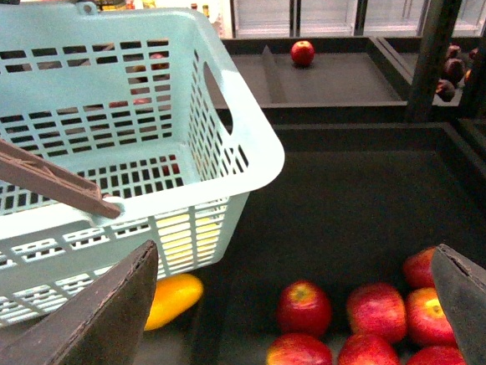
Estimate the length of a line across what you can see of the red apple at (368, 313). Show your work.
True size ≈ 7.3 cm
Edges: (347, 313), (406, 313)
Size in pixels = 406 − 347 = 59 px
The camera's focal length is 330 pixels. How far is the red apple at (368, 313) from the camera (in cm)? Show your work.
Distance = focal length × true size ÷ size in pixels = 330 × 7.3 ÷ 59 = 40.8 cm
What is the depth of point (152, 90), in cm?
43.3
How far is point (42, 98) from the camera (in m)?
0.392
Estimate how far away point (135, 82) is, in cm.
42.6
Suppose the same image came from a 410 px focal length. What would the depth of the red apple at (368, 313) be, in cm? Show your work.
Distance = focal length × true size ÷ size in pixels = 410 × 7.3 ÷ 59 = 50.7 cm
